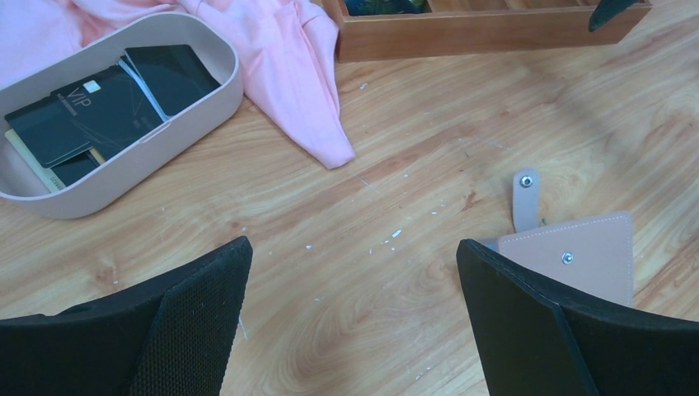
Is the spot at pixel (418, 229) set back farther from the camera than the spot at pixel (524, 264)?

Yep.

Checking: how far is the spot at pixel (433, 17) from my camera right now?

32.9 cm.

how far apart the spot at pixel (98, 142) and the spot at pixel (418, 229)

25.1 cm.

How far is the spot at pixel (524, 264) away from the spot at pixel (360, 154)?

15.6 cm.

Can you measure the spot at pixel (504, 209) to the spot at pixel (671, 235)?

15.8 cm.

